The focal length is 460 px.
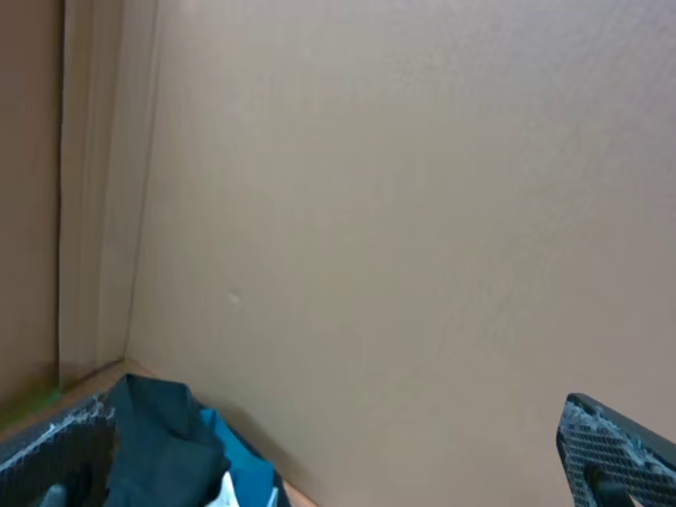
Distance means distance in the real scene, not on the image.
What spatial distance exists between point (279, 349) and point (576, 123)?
1.346ft

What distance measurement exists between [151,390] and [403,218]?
0.335 m

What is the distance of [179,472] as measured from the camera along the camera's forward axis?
43.1cm

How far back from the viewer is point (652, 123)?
313 millimetres

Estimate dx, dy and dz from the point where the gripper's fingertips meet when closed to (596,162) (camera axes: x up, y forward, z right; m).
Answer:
(0.102, 0.242, 0.193)

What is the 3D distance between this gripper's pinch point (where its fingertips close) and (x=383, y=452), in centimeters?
48.9

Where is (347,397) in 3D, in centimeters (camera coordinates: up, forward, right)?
(-17.1, 53.9, 1.1)

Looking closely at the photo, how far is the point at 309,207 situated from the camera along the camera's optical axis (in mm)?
488

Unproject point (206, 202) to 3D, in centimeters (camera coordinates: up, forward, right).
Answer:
(6.4, 56.8, -16.3)

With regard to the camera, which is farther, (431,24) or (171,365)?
(171,365)

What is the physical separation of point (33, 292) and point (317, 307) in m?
0.367

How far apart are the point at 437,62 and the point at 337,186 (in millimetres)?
150

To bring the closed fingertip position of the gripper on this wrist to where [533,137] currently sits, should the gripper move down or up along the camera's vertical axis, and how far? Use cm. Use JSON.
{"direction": "up", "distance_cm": 12.5}

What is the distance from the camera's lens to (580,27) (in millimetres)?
319

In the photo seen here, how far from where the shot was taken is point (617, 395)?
378 mm

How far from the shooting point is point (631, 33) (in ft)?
1.002

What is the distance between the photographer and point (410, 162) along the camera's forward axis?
0.414 m

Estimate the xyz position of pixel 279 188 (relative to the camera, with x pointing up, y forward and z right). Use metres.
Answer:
(0.072, 0.502, -0.064)

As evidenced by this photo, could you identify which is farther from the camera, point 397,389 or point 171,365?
point 171,365

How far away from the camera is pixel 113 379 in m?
0.741

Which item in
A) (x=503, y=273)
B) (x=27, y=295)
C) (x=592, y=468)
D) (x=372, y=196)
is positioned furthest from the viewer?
(x=27, y=295)

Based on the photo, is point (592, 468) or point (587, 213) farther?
point (587, 213)

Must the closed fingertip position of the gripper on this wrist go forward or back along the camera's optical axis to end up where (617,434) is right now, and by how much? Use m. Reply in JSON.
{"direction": "back", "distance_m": 0.019}

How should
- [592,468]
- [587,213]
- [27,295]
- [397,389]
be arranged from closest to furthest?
[592,468]
[587,213]
[397,389]
[27,295]

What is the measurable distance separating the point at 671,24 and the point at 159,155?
0.534 meters

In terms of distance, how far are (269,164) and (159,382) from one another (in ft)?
0.908

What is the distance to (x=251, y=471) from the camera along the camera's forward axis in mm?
561
